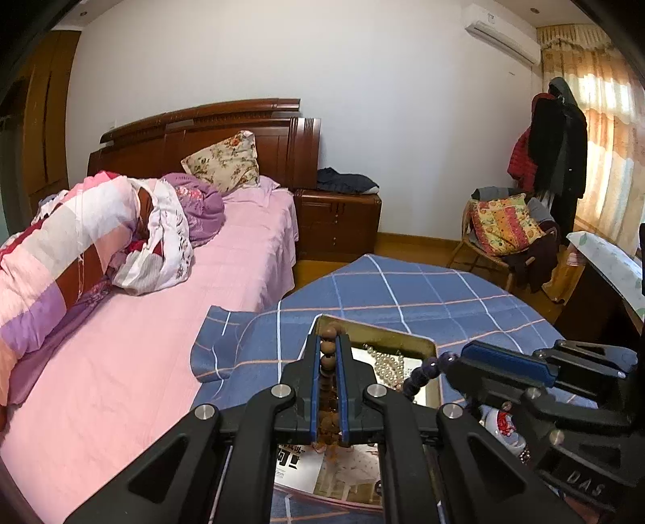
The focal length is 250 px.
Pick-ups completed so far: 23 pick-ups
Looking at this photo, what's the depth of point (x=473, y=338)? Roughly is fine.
Close to 33 cm.
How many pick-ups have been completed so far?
23 pick-ups
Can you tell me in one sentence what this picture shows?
A black robotic gripper reaches over a table with a blue checked cloth and a tin of beads, in a bedroom with a pink-sheeted bed.
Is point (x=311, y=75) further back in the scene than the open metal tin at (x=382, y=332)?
Yep.
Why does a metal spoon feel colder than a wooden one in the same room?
Metal conducts heat away from your hand faster than wood does.
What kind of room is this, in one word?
Bedroom
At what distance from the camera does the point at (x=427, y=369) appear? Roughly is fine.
About 13 cm from the camera.
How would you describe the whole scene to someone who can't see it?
This is a lived-in bedroom with a dark wooden bed, pink sheets and a rumpled, colourful blanket. In front, black gripper arms extend over a blue checked cloth where an open tin holds beaded items. Towards the back there is a chair with a bright cushion, some hanging coats, patterned curtains and a wall-mounted air conditioner.
